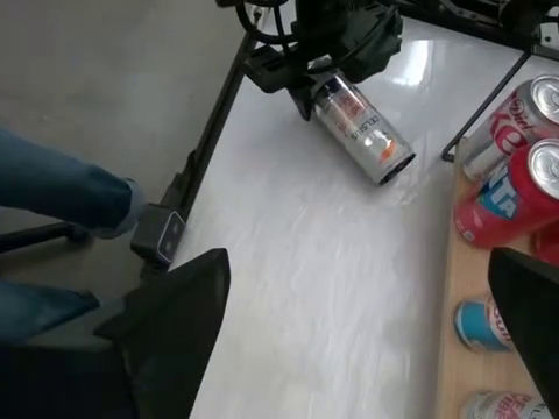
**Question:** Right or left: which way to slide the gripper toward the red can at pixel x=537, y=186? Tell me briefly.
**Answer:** Compared with the jaws, the red can at pixel x=537, y=186 is off to the right.

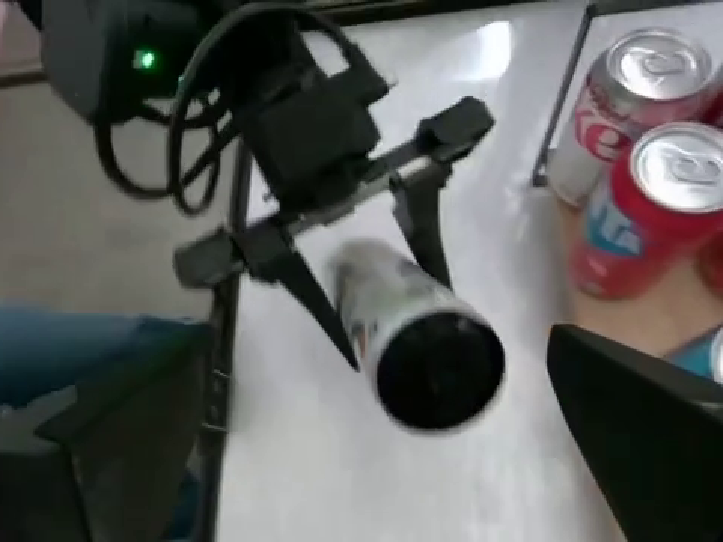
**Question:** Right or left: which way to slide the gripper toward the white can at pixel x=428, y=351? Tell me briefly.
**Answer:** Compared with the jaws, the white can at pixel x=428, y=351 is off to the right.

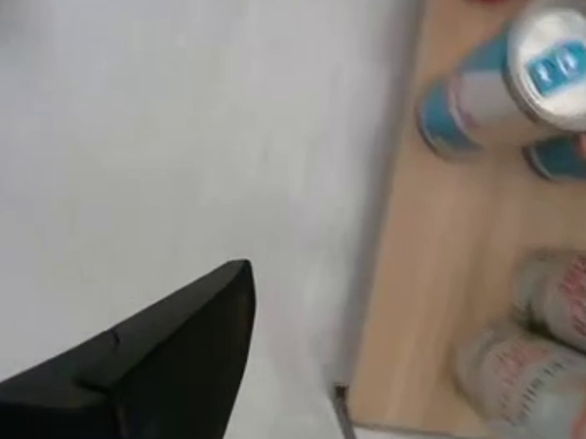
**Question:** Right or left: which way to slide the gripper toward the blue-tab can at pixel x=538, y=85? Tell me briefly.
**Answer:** Compared with the jaws, the blue-tab can at pixel x=538, y=85 is off to the right.

